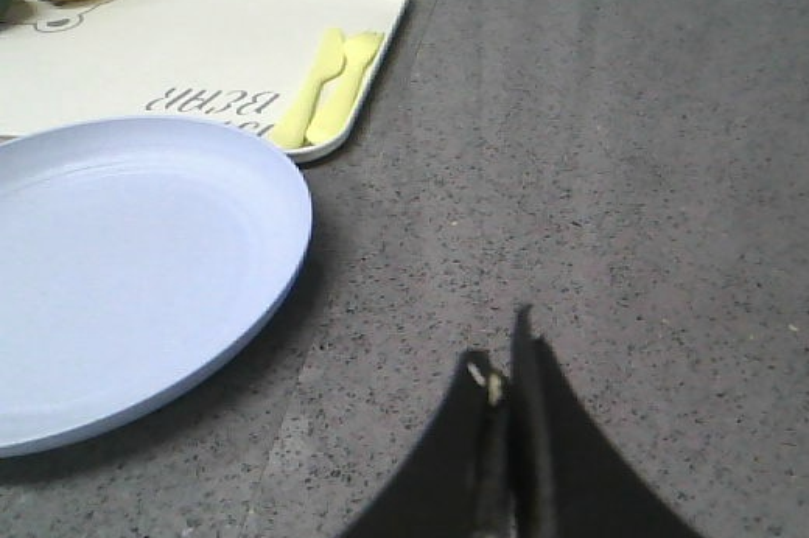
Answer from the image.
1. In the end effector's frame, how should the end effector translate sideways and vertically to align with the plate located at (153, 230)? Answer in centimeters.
18.9 cm to the left, 9.3 cm down.
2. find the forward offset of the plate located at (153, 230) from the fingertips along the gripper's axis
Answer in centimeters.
28.5 cm.
